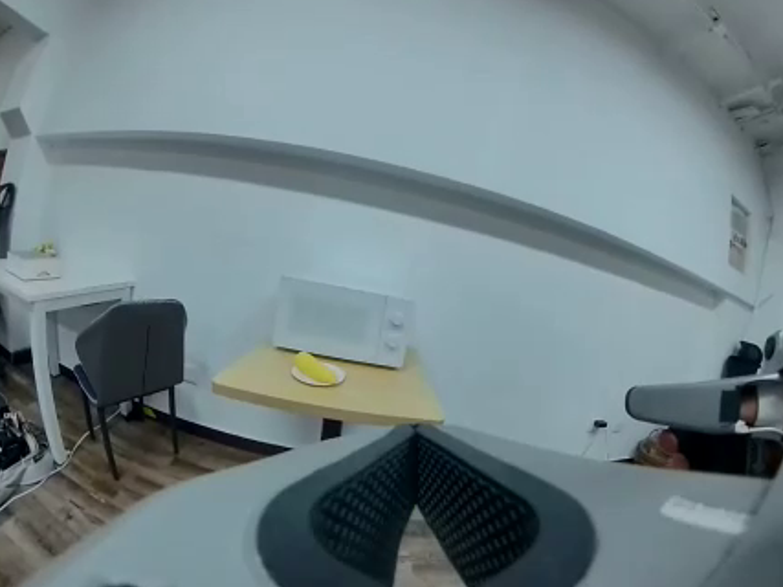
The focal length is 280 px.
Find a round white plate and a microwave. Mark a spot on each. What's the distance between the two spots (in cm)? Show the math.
Round white plate: at (338, 371), depth ≈ 81.0 cm
Microwave: at (334, 321), depth ≈ 89.7 cm
Gap across the image ≈ 14.6 cm
Depth gap = 89.7 − 81.0 = 8.7 cm
Total distance = √(gap across the image² + depth gap²) = √(14.6² + 8.7²) = 17.0 cm
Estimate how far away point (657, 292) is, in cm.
137.1
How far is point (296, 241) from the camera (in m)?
1.162
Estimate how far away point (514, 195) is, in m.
1.075
